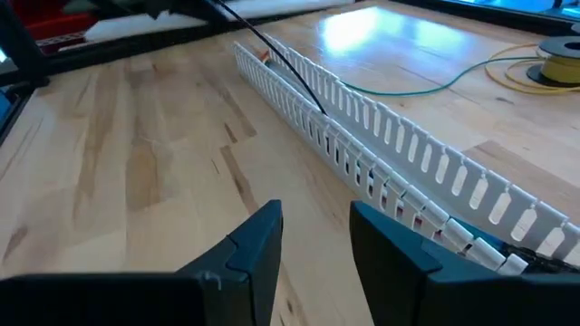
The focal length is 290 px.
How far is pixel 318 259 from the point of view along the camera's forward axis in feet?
0.618

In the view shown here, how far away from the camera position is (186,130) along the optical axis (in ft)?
1.083

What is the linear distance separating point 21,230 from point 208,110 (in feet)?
0.686

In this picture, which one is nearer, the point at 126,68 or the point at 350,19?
the point at 126,68

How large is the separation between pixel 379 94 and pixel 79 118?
38.5 centimetres

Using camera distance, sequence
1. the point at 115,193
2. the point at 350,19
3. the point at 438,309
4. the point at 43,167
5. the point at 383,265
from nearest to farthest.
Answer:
the point at 438,309 < the point at 383,265 < the point at 115,193 < the point at 43,167 < the point at 350,19

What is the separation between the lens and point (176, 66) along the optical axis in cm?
49.2

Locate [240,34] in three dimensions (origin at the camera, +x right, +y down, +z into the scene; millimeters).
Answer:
(-99, -261, 592)

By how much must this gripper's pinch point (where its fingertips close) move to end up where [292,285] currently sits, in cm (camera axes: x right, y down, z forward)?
(-0.9, 5.4, 6.7)

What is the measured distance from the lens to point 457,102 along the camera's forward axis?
12.25 inches

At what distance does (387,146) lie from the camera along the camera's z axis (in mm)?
252

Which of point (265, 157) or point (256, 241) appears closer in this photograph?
point (256, 241)

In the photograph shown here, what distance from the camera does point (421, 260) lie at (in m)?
0.064

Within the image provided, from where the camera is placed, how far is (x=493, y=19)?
1.599 feet

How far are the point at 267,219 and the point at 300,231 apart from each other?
0.127 metres

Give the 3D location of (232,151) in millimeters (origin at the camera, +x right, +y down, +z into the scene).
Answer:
(-56, -12, 290)

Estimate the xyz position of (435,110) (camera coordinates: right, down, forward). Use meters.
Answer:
(0.152, -0.057, 0.305)

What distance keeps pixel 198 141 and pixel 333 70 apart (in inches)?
8.48

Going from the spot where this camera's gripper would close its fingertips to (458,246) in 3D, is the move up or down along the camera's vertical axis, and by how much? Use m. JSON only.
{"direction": "down", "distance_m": 0.022}

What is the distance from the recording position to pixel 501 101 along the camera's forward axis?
30.4cm

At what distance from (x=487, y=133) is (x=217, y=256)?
0.934 ft

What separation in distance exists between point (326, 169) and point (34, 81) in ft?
1.775

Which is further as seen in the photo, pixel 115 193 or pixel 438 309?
pixel 115 193

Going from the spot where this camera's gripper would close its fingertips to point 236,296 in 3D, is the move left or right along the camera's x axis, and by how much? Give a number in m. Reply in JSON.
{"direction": "left", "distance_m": 0.019}

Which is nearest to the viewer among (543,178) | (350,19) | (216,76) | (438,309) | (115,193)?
(438,309)

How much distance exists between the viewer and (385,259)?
0.075m

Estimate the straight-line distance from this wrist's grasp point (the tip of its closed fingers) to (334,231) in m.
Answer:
0.101
